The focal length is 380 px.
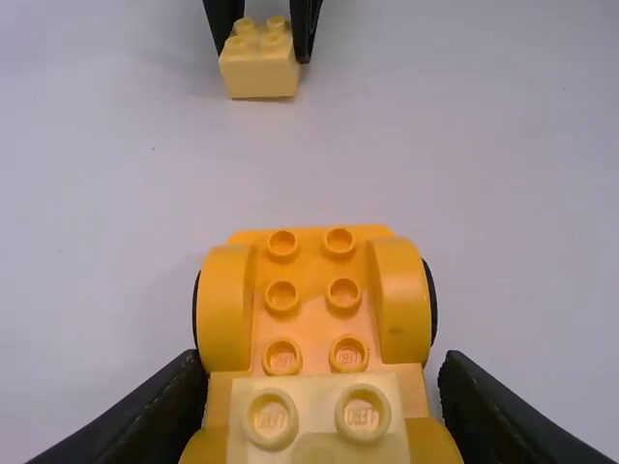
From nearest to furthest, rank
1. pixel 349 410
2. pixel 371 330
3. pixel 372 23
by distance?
pixel 349 410 < pixel 371 330 < pixel 372 23

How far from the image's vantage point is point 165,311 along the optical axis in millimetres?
120

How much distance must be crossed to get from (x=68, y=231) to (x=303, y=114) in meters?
0.107

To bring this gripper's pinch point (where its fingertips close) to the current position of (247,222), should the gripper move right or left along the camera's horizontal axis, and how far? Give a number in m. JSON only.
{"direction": "left", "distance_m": 0.027}

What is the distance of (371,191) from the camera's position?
0.485ft

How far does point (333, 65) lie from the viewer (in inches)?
7.72

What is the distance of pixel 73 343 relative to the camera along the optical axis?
0.115 m

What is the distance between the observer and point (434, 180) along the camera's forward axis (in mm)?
151

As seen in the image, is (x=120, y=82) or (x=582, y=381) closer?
(x=582, y=381)

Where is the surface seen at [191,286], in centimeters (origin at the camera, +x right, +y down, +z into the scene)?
(-4.2, 1.7, 12.5)

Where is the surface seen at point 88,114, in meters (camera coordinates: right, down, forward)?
(-0.108, -0.057, 0.175)

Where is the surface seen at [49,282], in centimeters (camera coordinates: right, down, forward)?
(-9.1, 1.6, 12.6)

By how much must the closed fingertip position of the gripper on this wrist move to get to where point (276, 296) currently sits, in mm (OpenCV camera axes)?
(-11, -19, 1)

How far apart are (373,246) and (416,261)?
1.1 centimetres

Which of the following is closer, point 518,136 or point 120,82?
point 518,136

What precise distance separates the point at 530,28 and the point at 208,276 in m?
0.233

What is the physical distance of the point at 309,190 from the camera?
0.485 feet

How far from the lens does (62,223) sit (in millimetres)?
140

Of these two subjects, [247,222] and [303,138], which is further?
[303,138]

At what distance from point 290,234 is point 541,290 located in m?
0.086

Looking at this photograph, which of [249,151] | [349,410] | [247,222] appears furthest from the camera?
[249,151]

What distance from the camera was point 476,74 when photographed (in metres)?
0.191

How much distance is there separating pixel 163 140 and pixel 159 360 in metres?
0.097

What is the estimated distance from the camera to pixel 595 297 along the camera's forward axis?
0.403 feet

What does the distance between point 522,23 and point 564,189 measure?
0.130 meters

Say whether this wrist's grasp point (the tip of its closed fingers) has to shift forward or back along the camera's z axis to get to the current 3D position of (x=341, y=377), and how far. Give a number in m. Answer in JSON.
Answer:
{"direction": "back", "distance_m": 0.019}

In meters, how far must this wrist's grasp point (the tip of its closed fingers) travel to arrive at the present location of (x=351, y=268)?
0.028
